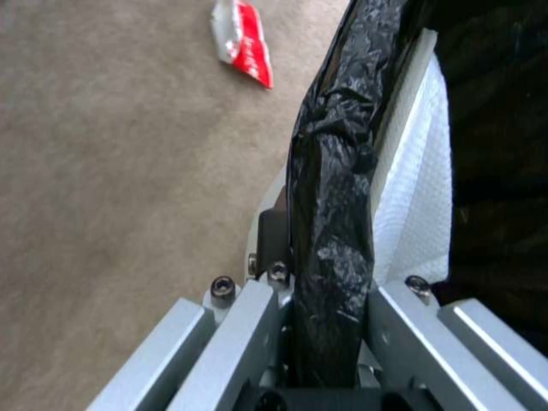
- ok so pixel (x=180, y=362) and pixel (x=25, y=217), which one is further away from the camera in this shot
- pixel (x=25, y=217)
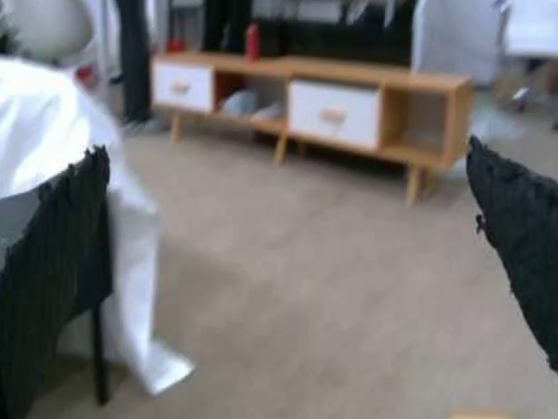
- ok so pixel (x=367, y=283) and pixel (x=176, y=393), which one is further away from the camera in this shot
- pixel (x=367, y=283)
